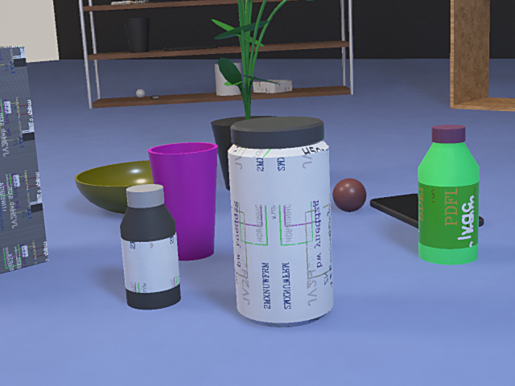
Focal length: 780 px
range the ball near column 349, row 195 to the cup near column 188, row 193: 231 mm.
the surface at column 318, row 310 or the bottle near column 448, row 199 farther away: The bottle near column 448, row 199.
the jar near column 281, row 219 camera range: 567 mm.
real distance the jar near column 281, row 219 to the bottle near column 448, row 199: 206 mm.
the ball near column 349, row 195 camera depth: 902 mm.
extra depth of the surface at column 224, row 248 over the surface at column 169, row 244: 163 mm.
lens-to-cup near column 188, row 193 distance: 747 mm.
